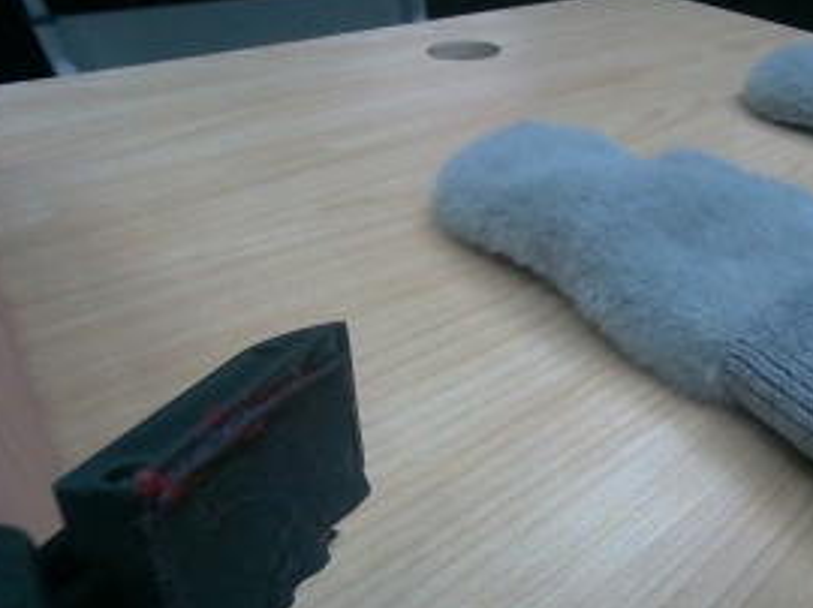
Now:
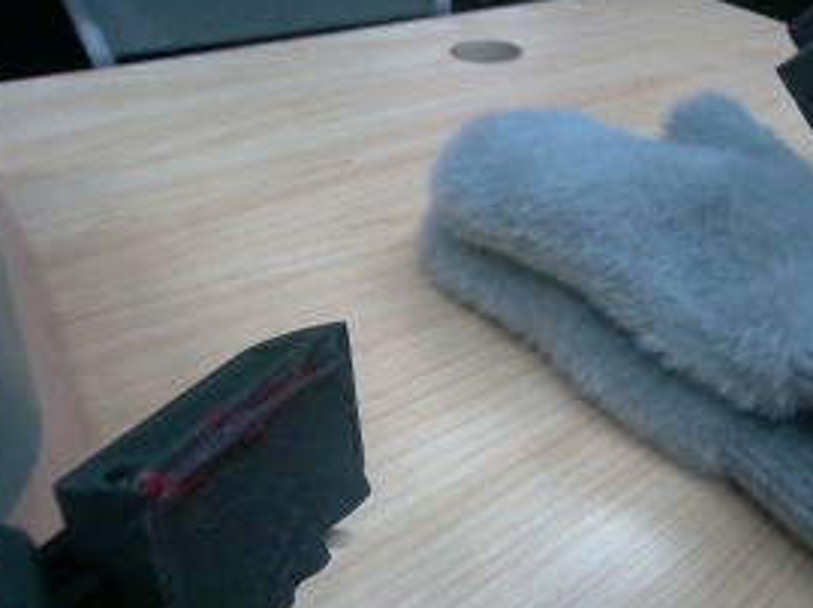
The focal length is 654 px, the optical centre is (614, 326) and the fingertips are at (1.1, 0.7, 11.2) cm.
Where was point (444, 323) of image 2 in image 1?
[427, 293]
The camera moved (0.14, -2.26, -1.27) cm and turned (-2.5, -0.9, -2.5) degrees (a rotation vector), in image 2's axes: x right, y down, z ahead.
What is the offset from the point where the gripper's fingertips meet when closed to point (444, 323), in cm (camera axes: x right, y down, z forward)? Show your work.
Match in image 1: (427, 293)
Lens distortion: small
Corrected for the turn = (427, 293) rotated by (2.5, 0.9, 2.5) degrees = (440, 257)
Parallax in y = 257 − 323 = -66 px
Pixels from centre = 257 − 326 = -69 px
Depth = (focal length × move down − pixels from centre × move ahead) / parallax = (654 × (-2.26) − (-69) × (-1.27)) / (-66) = (-1478.04 − 87.63) / (-66) = -1565.67 / (-66) = 23.7 cm
Right of the camera = (x − centre x) × depth / focal length = (444 − 614) × 23.7 / 654 = -6.2 cm
Down from the camera = (y − centre y) × depth / focal length = (323 − 326) × 23.7 / 654 = -0.1 cm
From the fingertips = (right, down, depth) − fingertips = (-6.2, -0.1, 23.7) − (1.1, 0.7, 11.2) = (-7.3, -0.8, 12.5) cm
Is that point where the fingertips would close? no
